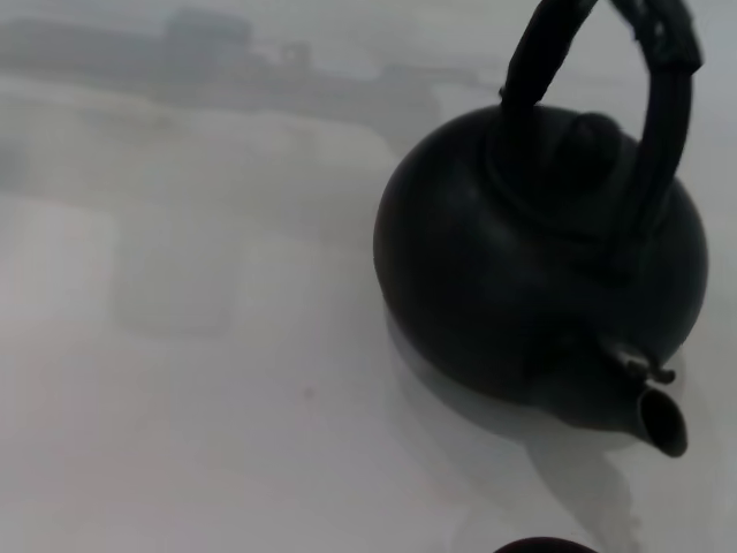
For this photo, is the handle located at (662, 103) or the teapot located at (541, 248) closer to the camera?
That would be the handle.

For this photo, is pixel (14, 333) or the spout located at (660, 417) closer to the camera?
That would be the spout located at (660, 417).

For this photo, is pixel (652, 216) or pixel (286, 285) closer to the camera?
That would be pixel (652, 216).

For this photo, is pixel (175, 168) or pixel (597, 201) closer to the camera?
That would be pixel (597, 201).

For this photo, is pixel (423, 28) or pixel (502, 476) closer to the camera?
That would be pixel (502, 476).

